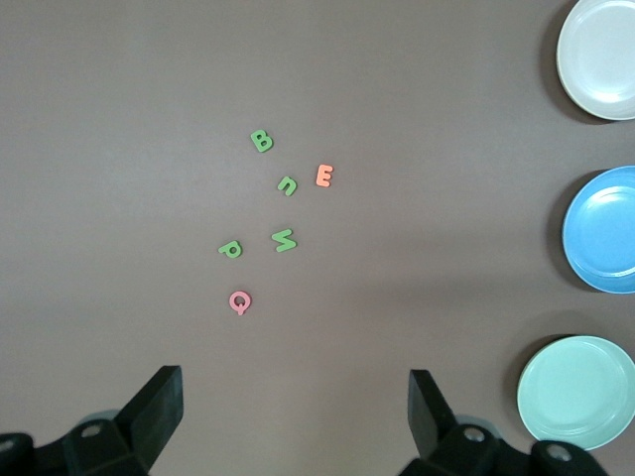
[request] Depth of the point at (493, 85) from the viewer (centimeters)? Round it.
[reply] 59
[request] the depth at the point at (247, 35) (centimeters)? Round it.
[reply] 57
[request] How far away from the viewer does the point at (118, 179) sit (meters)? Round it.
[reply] 0.60
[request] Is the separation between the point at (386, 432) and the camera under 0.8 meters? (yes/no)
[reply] Yes.
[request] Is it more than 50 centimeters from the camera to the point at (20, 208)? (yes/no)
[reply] Yes.
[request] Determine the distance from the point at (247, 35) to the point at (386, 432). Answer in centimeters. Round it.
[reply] 68
